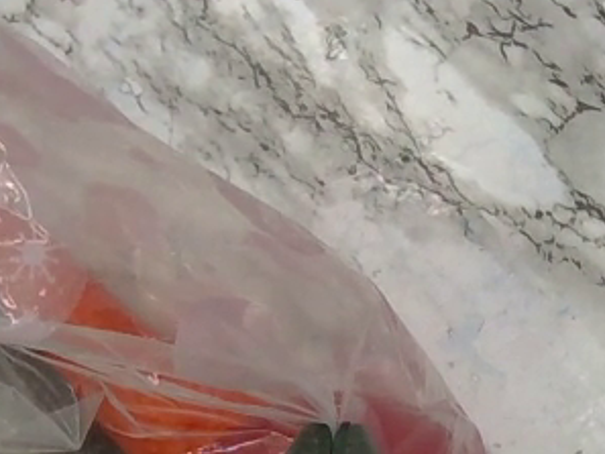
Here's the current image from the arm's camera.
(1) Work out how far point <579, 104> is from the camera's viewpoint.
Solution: That's 243 millimetres.
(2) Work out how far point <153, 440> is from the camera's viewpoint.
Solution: That's 220 millimetres.
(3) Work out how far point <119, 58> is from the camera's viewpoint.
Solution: That's 278 millimetres.
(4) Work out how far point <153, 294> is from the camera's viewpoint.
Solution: That's 241 millimetres.
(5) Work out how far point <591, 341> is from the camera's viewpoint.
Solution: That's 231 millimetres.
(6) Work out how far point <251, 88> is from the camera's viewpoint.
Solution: That's 266 millimetres.
